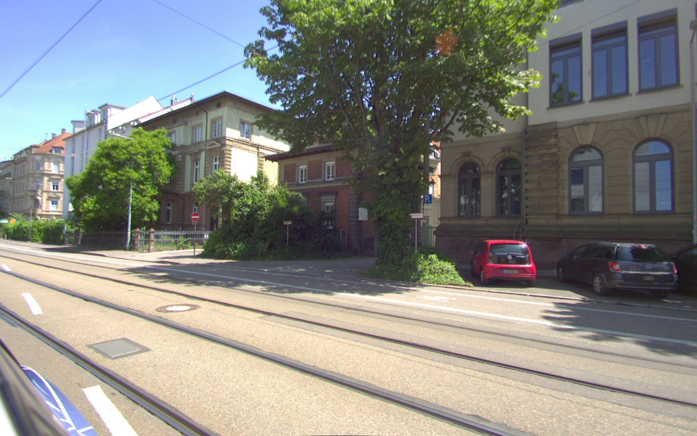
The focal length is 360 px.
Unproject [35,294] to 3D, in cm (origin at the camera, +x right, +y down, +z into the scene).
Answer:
(-679, 167, 799)

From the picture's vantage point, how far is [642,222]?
14.2 m

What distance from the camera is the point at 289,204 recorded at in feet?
67.1

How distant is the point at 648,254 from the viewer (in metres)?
9.38

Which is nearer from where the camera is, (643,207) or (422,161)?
(422,161)

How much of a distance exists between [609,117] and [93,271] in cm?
2107

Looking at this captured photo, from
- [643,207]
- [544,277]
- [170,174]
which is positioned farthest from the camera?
[170,174]

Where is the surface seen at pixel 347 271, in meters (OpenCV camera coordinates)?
(0.19, 2.17, 14.81)

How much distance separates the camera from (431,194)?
1647cm

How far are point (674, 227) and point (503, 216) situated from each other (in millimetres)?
6291

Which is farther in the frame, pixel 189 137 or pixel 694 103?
pixel 189 137

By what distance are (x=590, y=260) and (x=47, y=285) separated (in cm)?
1537

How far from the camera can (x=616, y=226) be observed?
48.2 feet

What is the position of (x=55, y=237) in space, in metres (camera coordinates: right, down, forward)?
(-31.39, 2.14, 39.50)

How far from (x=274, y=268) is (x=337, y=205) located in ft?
24.2

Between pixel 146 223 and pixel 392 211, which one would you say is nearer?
pixel 392 211

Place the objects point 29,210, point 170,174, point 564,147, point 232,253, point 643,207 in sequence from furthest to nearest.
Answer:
1. point 29,210
2. point 170,174
3. point 232,253
4. point 564,147
5. point 643,207

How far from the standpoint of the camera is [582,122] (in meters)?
15.5

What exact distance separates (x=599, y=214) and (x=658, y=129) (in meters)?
3.75

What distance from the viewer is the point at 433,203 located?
644 inches

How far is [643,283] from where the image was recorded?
30.6ft

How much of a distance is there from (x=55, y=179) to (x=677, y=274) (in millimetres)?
89182

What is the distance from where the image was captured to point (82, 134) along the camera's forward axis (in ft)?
173
